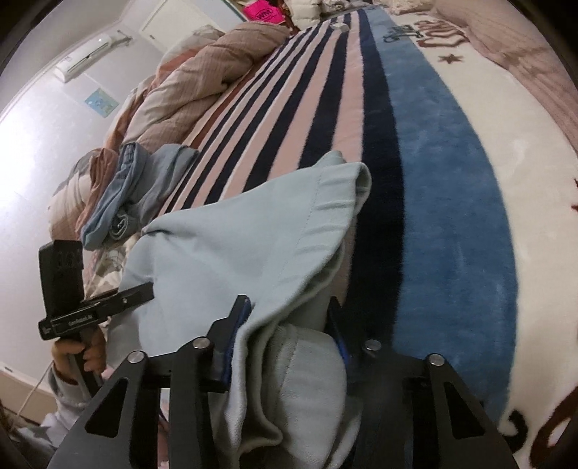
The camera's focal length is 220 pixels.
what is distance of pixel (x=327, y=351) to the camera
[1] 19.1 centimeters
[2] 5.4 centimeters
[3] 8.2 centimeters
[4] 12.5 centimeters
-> [3]
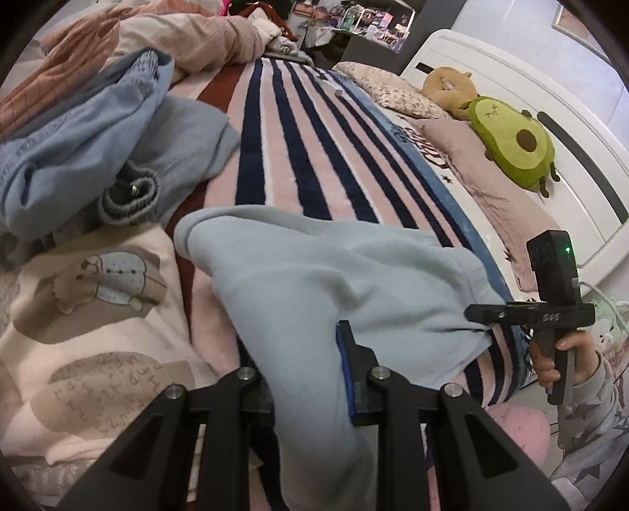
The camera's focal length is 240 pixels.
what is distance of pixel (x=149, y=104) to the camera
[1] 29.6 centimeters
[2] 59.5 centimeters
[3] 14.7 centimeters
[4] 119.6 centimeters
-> [3]
